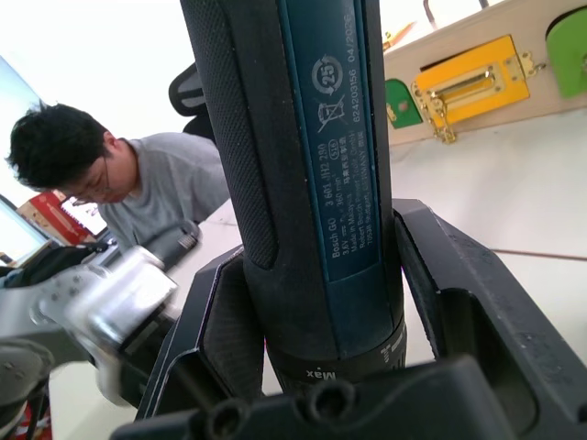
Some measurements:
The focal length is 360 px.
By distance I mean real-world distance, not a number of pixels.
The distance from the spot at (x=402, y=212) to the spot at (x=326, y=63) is 35 millimetres.
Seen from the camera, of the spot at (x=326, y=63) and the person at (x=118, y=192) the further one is the person at (x=118, y=192).
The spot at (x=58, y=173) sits 802 millimetres from the camera.
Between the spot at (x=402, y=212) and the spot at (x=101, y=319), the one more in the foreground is the spot at (x=402, y=212).
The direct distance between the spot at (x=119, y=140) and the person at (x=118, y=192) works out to 130 millimetres.
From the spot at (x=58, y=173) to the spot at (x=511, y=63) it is 873 millimetres.
